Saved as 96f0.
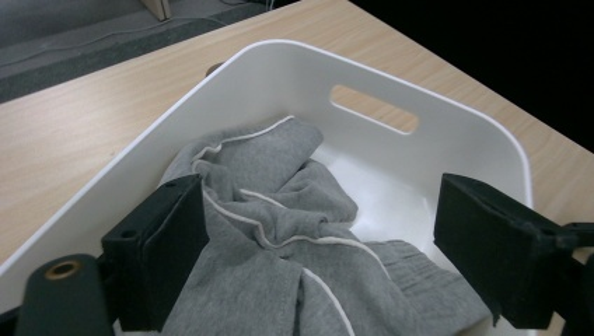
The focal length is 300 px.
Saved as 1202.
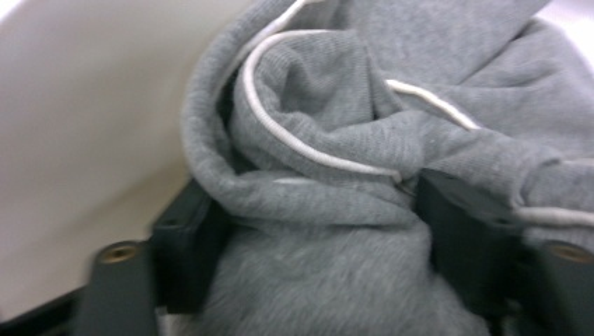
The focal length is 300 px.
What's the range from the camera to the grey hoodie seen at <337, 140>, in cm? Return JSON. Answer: {"result_cm": 8.6}
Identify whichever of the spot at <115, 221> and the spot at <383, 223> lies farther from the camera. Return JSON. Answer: {"result": "spot at <115, 221>"}
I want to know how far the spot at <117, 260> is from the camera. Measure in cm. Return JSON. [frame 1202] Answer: {"result_cm": 6.2}
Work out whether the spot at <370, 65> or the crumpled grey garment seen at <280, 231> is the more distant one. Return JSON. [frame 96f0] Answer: {"result": "spot at <370, 65>"}
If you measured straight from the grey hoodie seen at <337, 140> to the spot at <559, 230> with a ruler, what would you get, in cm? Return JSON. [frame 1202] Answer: {"result_cm": 6.9}
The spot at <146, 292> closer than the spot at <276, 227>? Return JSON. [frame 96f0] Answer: {"result": true}
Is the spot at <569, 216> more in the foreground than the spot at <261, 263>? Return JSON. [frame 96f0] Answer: {"result": false}
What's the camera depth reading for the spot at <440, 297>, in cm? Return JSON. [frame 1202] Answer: {"result_cm": 7.6}
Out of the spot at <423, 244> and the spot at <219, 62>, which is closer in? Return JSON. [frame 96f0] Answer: {"result": "spot at <423, 244>"}
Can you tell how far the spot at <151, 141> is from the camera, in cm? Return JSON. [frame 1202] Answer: {"result_cm": 14.9}
